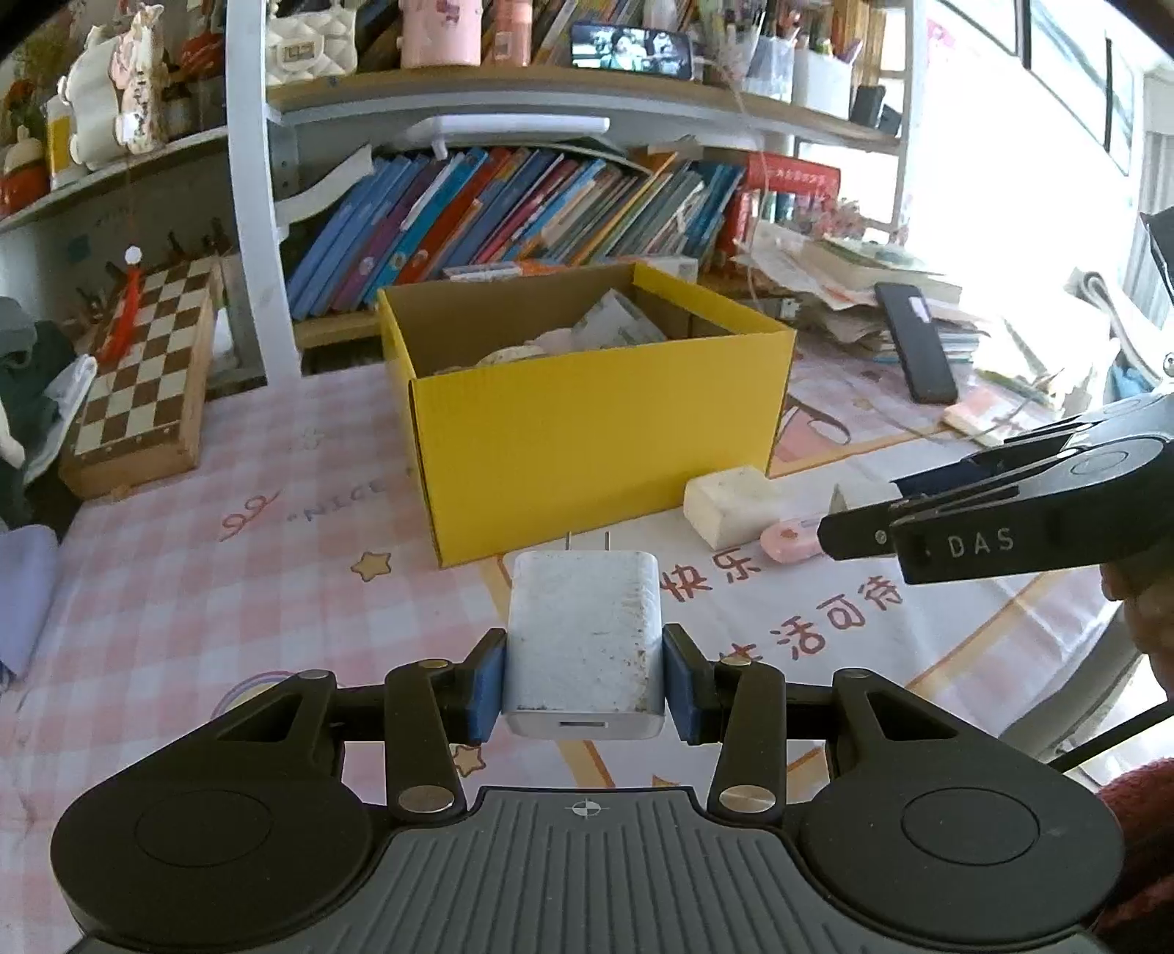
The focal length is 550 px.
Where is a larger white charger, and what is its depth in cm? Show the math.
Pixel: (585, 610)
Edge pixels: (507, 645), (660, 645)
Span in pixels = 660 − 507 = 153 px
Actual span ≈ 3.9 cm
Distance = focal length × actual span ÷ span in pixels = 550 × 3.9 ÷ 153 = 14.0 cm
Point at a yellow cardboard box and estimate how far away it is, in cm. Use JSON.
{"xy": [527, 452], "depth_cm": 28.7}
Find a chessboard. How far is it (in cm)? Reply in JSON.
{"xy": [136, 425], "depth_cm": 34.8}
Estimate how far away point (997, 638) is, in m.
0.264
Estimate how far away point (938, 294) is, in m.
0.597
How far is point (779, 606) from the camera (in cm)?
29.1
